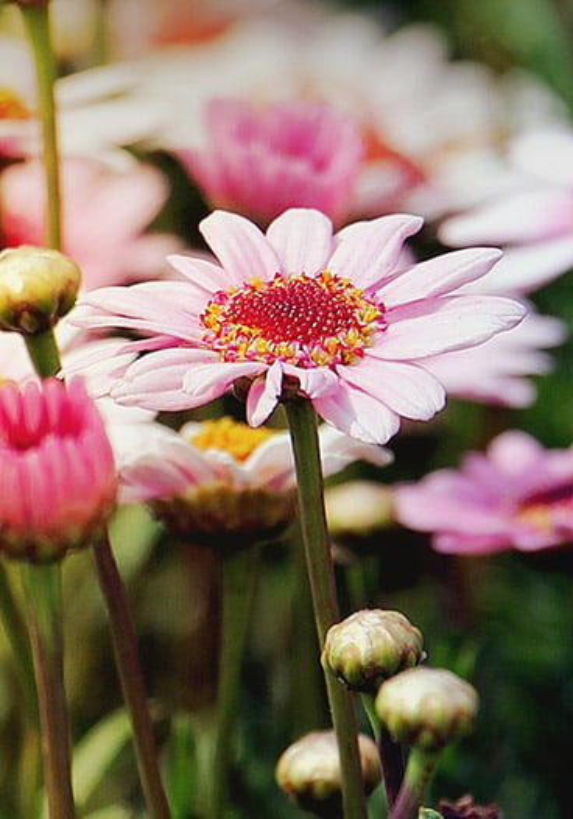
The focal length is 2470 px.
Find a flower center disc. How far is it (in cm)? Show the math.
Pixel: (293, 321)
Endpoints: (203, 323), (383, 319)
Apparent span = √((383 − 203)² + (323 − 319)²) = 180 px
Physical span ≈ 1.9 cm
Depth = focal length × physical span / apparent span = 2470 × 1.9 / 180 = 26.1 cm
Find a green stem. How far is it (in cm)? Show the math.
Pixel: (386, 751)
Endpoints: (368, 693), (396, 799)
Apparent span = √((396 − 368)² + (799 − 693)²) = 110 px
Physical span ≈ 1.0 cm
Depth = focal length × physical span / apparent span = 2470 × 1.0 / 110 = 22.5 cm
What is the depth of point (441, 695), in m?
0.218
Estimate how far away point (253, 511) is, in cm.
28.3
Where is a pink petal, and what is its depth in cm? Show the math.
Pixel: (444, 326)
Endpoints: (369, 351), (523, 307)
Apparent span = √((523 − 369)² + (351 − 307)²) = 160 px
Physical span ≈ 1.6 cm
Depth = focal length × physical span / apparent span = 2470 × 1.6 / 160 = 24.7 cm
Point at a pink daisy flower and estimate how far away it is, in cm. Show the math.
Pixel: (302, 321)
Endpoints: (81, 324), (523, 312)
Apparent span = √((523 − 81)² + (324 − 312)²) = 442 px
Physical span ≈ 4.5 cm
Depth = focal length × physical span / apparent span = 2470 × 4.5 / 442 = 25.1 cm
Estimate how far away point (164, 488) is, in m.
0.277
